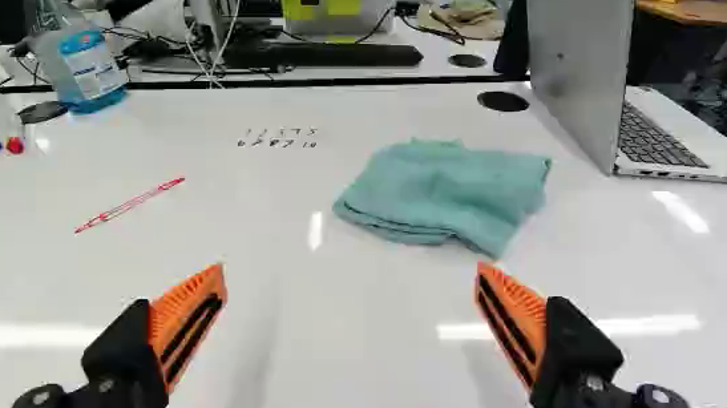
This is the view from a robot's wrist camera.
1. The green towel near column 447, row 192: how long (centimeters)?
I'd put the green towel near column 447, row 192 at 20.3 centimeters.
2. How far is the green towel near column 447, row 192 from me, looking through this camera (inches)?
12.7 inches, roughly.
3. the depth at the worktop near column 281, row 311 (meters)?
The worktop near column 281, row 311 sits about 0.253 meters away.
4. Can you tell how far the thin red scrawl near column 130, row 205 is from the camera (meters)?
Roughly 0.351 meters.
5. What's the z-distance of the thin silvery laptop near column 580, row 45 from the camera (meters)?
Somewhere near 0.387 meters.
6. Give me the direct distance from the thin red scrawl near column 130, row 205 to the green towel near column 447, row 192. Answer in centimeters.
They're about 34.4 centimeters apart.
